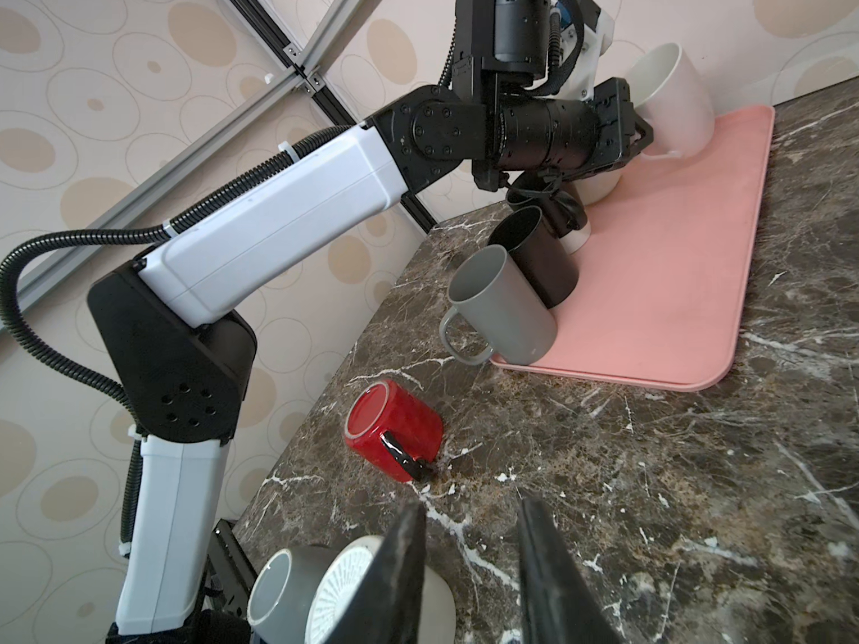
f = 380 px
A person stands across from the camera looking straight at it. To that person, is the red mug at column 390, row 425 on the left or right side of the white mug at column 668, row 92?
right

If the white mug at column 668, row 92 were shoved to the left across the picture, would it head toward the edge or the middle?
the middle

To increase the gap between the red mug at column 390, row 425 and the black mug at column 533, row 258 by moving only the red mug at column 390, row 425, do I sweep it left or right in the image?
left

